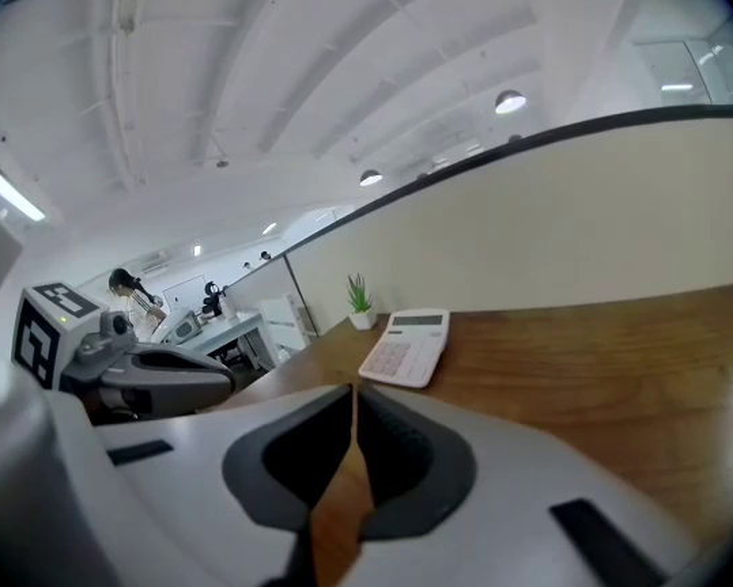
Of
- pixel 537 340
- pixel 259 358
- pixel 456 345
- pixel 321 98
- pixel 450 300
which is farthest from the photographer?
pixel 321 98

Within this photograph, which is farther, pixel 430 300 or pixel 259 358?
pixel 259 358

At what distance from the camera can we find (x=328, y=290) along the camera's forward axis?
0.655 m

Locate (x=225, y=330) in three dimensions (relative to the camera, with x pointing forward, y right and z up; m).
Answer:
(1.063, -0.835, -0.232)

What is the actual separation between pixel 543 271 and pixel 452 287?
0.166 m

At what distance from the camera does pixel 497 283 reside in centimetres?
33.1

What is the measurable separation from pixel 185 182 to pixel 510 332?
4.816 metres

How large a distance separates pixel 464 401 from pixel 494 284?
0.718 feet

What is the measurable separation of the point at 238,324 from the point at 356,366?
1.057 metres

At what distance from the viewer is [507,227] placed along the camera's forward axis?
283mm

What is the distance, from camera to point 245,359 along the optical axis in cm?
253.4

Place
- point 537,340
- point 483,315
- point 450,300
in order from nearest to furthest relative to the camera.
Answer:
point 537,340 < point 483,315 < point 450,300

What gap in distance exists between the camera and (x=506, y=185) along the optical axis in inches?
10.09

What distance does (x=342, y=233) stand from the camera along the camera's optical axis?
0.518 meters

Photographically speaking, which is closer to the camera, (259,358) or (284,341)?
(284,341)

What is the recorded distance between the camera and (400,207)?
0.387 m

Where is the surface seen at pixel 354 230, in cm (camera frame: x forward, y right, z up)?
(48.6, -2.9, 15.5)

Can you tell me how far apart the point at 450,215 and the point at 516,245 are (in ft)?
0.394

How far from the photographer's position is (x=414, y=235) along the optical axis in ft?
1.300

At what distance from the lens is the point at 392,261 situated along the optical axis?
0.455 metres

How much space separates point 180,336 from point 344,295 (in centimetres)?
135.0

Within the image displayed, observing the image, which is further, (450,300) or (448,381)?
(450,300)

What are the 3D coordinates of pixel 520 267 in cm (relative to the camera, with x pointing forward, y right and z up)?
(29.5, 25.4, 4.1)
